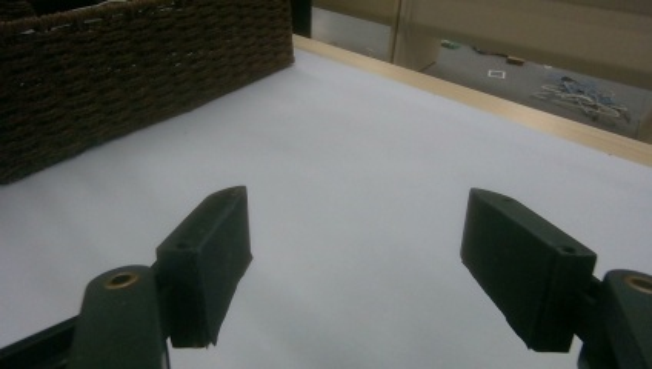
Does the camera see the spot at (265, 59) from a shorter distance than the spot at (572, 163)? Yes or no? no
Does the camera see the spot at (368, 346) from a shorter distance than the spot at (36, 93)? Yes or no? yes
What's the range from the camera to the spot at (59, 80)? approximately 29.5 cm
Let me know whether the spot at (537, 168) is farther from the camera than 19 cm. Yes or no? yes
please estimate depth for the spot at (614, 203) approximately 28.6 cm
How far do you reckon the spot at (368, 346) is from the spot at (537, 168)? approximately 24.7 cm
